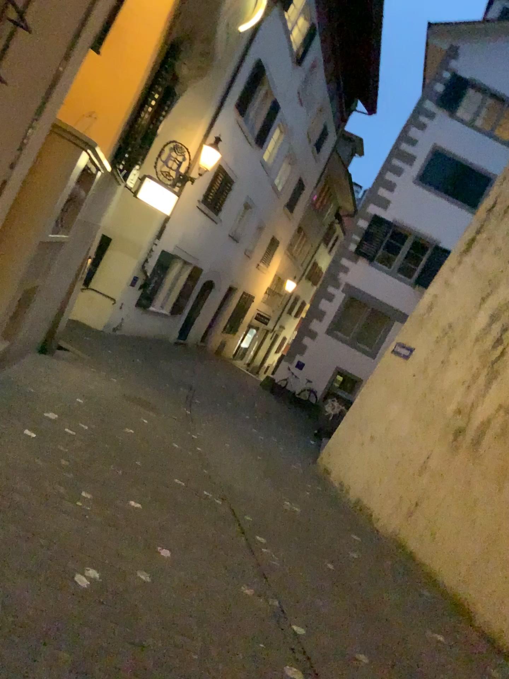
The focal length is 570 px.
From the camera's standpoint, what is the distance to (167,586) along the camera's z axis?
3.05 meters

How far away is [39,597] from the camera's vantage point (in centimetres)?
232

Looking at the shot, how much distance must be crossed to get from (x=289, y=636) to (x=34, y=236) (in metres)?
3.43

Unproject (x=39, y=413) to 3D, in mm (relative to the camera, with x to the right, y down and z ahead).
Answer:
(-1855, 706, 4910)

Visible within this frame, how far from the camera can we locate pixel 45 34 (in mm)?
2385

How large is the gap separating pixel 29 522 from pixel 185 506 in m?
1.85

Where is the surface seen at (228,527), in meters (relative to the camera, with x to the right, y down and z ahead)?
(-0.21, 1.61, 4.66)

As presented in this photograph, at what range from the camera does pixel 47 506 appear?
324cm

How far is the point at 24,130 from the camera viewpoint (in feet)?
8.41

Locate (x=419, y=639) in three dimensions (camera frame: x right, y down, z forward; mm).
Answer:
(1187, 2208, 4078)

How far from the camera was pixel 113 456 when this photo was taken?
16.0 feet

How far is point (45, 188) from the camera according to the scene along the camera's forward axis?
171 inches

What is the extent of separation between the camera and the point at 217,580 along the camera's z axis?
3471 millimetres

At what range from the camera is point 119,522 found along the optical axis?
3.57 meters
